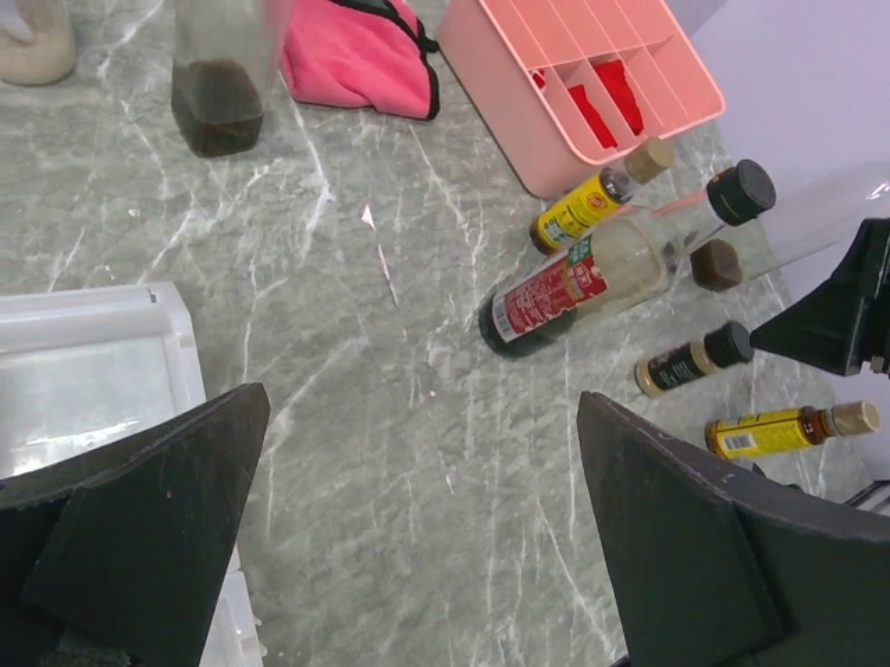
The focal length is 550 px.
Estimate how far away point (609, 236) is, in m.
0.354
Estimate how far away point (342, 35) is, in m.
0.495
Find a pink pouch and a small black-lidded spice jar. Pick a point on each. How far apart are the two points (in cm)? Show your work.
Pink pouch: pixel (353, 54), depth: about 49.5 cm
Small black-lidded spice jar: pixel (725, 348), depth: about 47.3 cm
Offset across the image: about 42.4 cm
Depth offset = 49.5 - 47.3 = 2.2 cm
Total distance = sqrt(offset across the image^2 + depth offset^2) = sqrt(42.4^2 + 2.2^2) = 42.5 cm
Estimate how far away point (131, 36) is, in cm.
42.0
